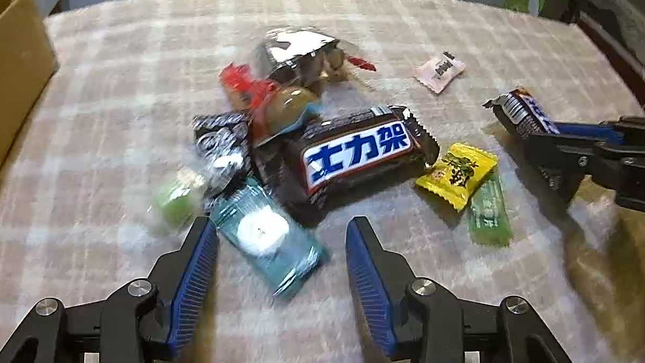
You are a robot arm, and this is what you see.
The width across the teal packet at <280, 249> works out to 2.4 centimetres.
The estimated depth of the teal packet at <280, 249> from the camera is 11.9 centimetres.
